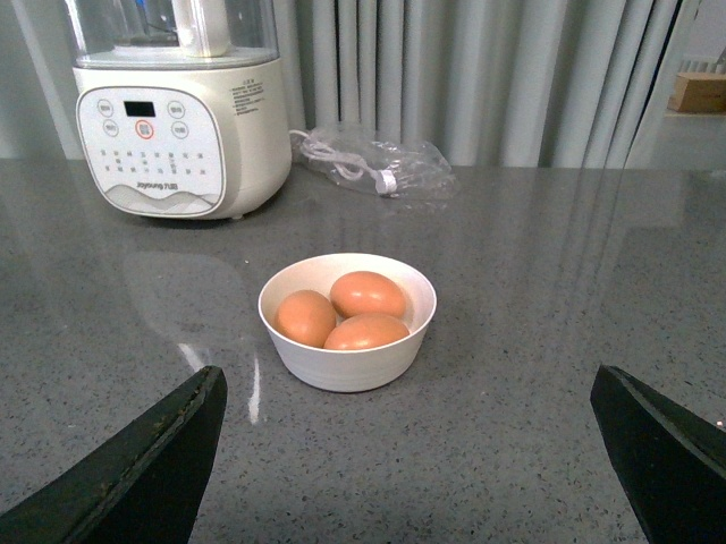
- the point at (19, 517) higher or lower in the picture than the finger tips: lower
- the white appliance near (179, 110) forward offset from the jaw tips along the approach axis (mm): 369
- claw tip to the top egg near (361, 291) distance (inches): 9
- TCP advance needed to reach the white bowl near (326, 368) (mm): 128
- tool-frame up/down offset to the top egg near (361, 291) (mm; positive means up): -100
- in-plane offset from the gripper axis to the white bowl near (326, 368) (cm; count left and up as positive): (3, -11)
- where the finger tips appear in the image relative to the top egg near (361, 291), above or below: below
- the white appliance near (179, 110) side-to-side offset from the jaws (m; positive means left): 0.18
